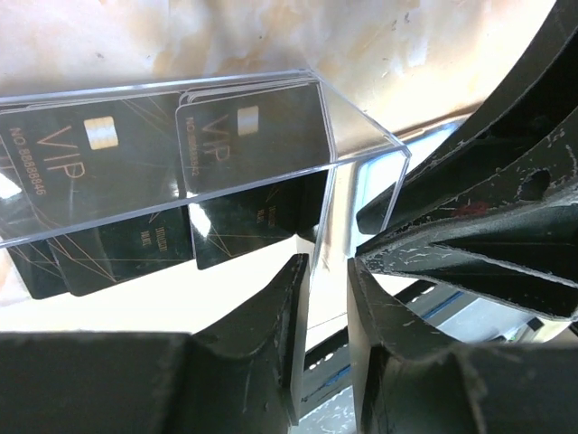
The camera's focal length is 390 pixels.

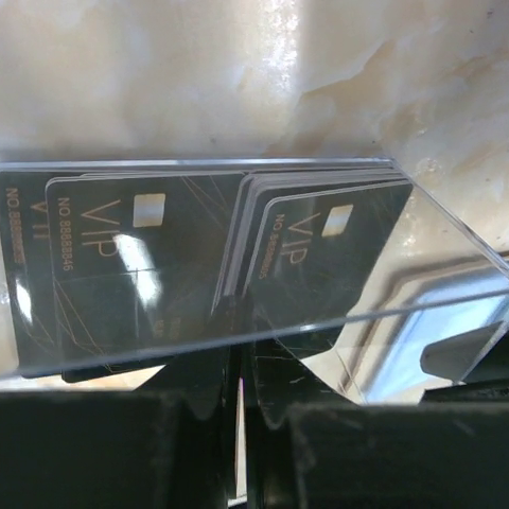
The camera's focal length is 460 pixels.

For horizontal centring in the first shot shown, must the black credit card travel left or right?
Right.

